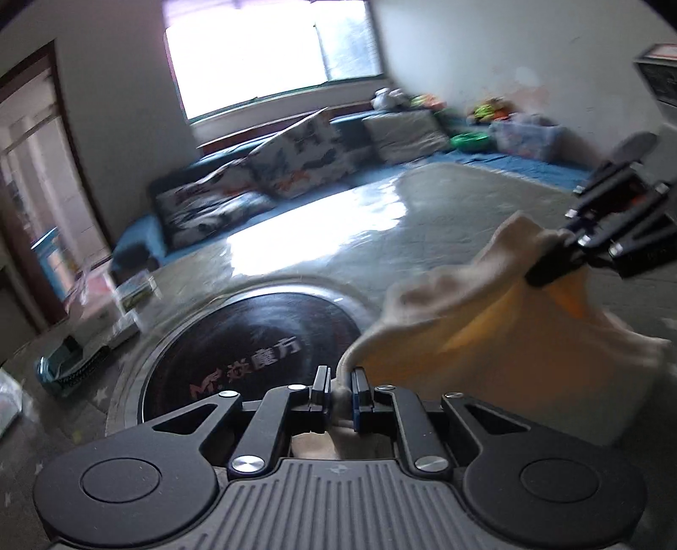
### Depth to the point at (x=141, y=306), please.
16.1 inches

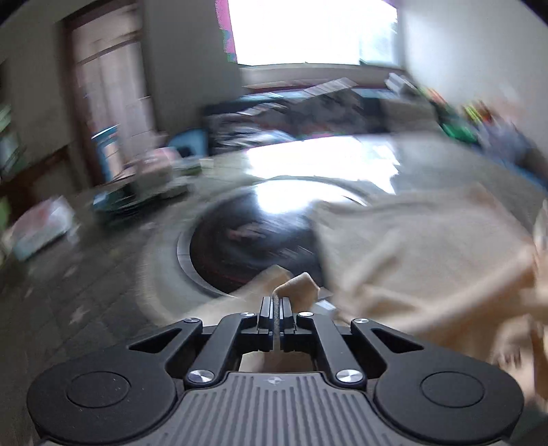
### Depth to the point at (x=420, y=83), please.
89.7 inches

